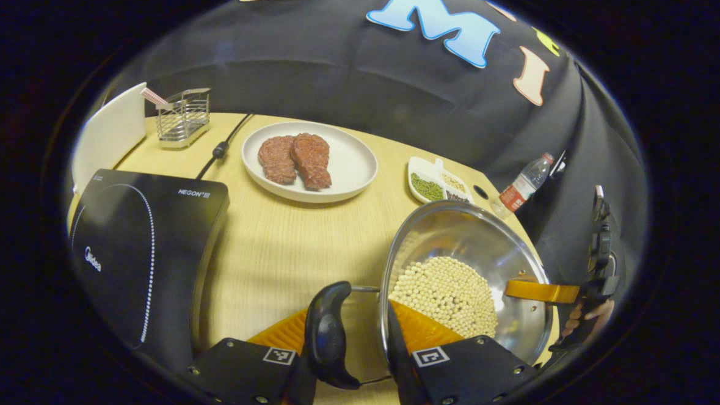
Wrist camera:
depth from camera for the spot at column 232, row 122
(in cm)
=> The camera is 33.7cm from the spot at column 232, row 122.
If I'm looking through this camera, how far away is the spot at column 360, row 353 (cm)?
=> It's 12.5cm away.
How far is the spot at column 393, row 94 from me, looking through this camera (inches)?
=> 17.1in or so.
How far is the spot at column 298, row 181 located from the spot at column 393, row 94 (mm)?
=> 380mm
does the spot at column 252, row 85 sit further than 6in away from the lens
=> yep
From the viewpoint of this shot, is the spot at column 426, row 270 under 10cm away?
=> nope
